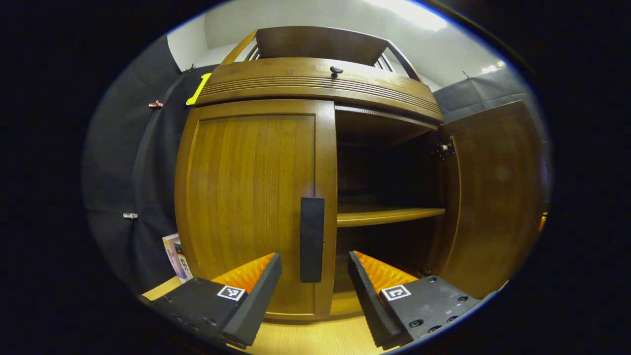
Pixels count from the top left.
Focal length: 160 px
Estimate the distance from the camera to the surface at (198,148).
Answer:
212mm.
Estimate the distance from the camera to the surface at (219,80).
Answer:
229mm.
Estimate the distance from the camera to the surface at (299,59).
Answer:
254mm.
